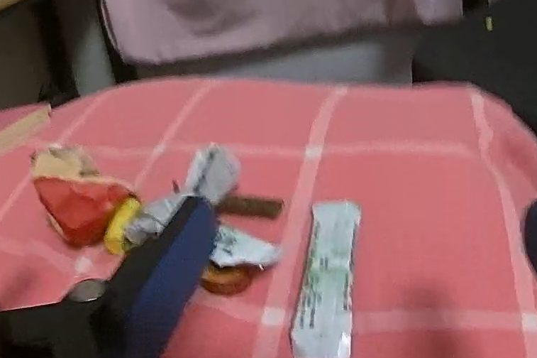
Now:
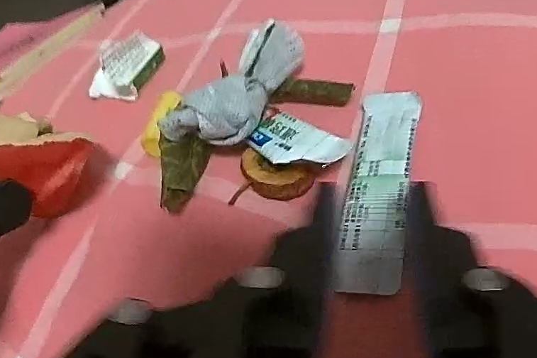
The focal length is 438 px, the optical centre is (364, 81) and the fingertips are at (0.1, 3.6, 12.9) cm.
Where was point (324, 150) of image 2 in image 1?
[260, 255]
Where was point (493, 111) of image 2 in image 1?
[401, 223]
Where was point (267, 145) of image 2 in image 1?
[213, 251]
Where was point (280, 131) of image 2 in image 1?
[223, 239]
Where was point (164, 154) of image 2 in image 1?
[126, 255]
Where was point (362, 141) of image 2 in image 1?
[313, 241]
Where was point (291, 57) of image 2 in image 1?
[230, 177]
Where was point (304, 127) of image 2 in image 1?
[242, 236]
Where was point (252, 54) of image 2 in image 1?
[197, 173]
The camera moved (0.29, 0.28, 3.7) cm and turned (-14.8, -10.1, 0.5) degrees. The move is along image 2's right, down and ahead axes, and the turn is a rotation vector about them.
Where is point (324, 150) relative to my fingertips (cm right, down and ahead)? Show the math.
Match in image 1: (260, 255)
Lens distortion: too large to triangulate
Depth ~ 15.0 cm
Right of the camera = (x - centre x) * depth / focal length = (324 - 364) * 15.0 / 438 = -1.4 cm
Down from the camera = (y - centre y) * depth / focal length = (150 - 81) * 15.0 / 438 = 2.4 cm
From the fingertips = (right, down, depth) - fingertips = (-1.4, 2.4, 15.0) - (0.1, 3.6, 12.9) = (-1.5, -1.2, 2.1) cm
Is that point where the fingertips would close? no
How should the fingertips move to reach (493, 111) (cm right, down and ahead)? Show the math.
Match in image 1: (401, 223)
Lens distortion: too large to triangulate
Depth ~ 16.2 cm
Right of the camera = (x - centre x) * depth / focal length = (493 - 364) * 16.2 / 438 = 4.8 cm
Down from the camera = (y - centre y) * depth / focal length = (111 - 81) * 16.2 / 438 = 1.1 cm
From the fingertips = (right, down, depth) - fingertips = (4.8, 1.1, 16.2) - (0.1, 3.6, 12.9) = (4.7, -2.5, 3.3) cm
Is that point where the fingertips would close? no
